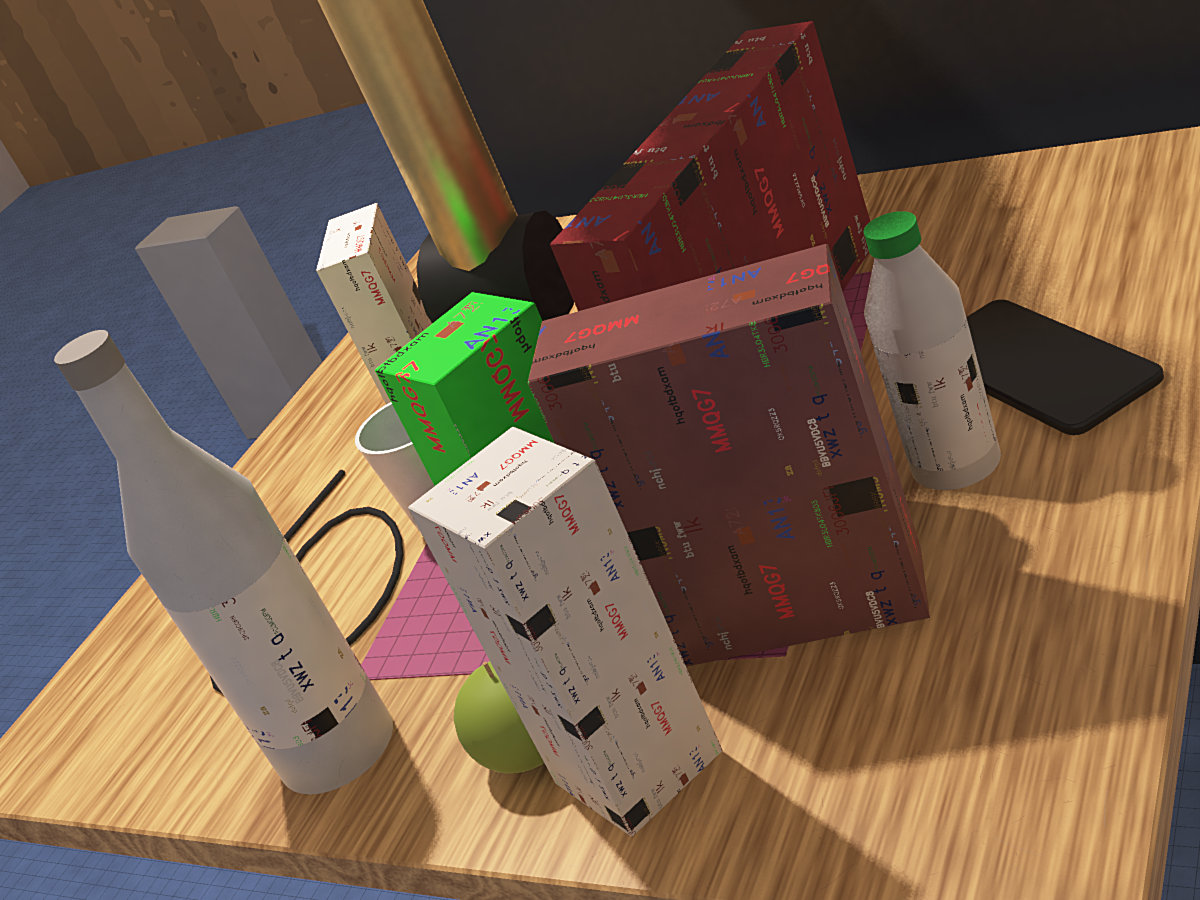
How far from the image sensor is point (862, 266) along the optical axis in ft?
3.83

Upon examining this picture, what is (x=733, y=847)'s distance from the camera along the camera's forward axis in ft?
2.45

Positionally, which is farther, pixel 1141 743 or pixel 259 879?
pixel 259 879

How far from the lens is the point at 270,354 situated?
106.27 inches

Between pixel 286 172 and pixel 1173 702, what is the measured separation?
3.70 m

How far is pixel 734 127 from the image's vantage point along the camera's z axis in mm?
1004

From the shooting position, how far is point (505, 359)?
3.117 feet

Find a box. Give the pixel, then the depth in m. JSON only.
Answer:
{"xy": [740, 455], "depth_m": 0.773}

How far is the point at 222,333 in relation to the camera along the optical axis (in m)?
2.71

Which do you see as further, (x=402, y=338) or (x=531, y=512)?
(x=402, y=338)

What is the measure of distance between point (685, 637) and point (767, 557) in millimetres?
75

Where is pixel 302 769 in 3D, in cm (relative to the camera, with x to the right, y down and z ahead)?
(-17.5, 18.8, 87.9)

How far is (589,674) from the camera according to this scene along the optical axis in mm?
728

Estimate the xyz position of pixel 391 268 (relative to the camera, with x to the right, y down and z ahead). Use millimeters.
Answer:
(-157, -137, 1123)

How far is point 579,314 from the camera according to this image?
0.80m

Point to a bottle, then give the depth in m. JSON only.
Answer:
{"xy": [927, 359], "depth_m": 0.859}

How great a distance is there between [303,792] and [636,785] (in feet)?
0.77

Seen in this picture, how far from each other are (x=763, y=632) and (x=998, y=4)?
677 mm
